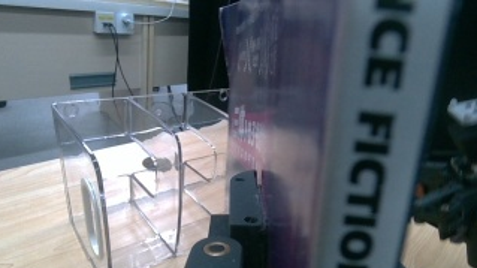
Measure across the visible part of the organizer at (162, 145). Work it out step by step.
Physical span ≈ 19.3 cm
Edges: (139, 96), (152, 266)
Apparent span = √((152 - 139)² + (266 - 96)²) = 170 px
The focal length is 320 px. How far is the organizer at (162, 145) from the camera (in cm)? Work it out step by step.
Depth = focal length × physical span / apparent span = 320 × 19.3 / 170 = 36.3 cm
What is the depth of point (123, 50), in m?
1.52
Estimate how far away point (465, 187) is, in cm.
26.9
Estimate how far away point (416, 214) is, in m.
0.28
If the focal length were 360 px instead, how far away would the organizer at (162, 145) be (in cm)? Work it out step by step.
Depth = focal length × physical span / apparent span = 360 × 19.3 / 170 = 40.9 cm
